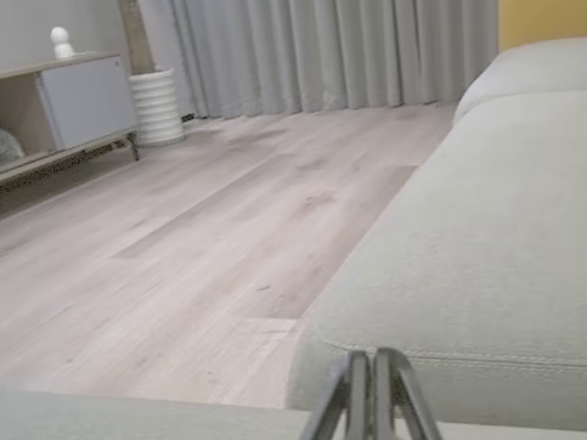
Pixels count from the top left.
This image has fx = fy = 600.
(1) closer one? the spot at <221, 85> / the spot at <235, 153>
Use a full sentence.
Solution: Between the spot at <221, 85> and the spot at <235, 153>, the one that comes first in depth is the spot at <235, 153>.
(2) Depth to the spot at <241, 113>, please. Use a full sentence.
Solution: From the viewpoint of this photo, the spot at <241, 113> is 397 cm away.
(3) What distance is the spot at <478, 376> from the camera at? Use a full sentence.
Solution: From the viewpoint of this photo, the spot at <478, 376> is 44 cm away.
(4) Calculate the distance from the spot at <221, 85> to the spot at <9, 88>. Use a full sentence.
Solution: Going straight from the spot at <221, 85> to the spot at <9, 88> covers 152 cm.
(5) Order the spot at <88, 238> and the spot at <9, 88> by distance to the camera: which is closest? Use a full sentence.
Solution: Of the spot at <9, 88> and the spot at <88, 238>, the one nearer the lens is the spot at <88, 238>.
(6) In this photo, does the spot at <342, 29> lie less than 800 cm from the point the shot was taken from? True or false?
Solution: True.
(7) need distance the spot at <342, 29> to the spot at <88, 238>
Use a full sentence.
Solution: The Euclidean distance from the spot at <342, 29> to the spot at <88, 238> measures 213 cm.
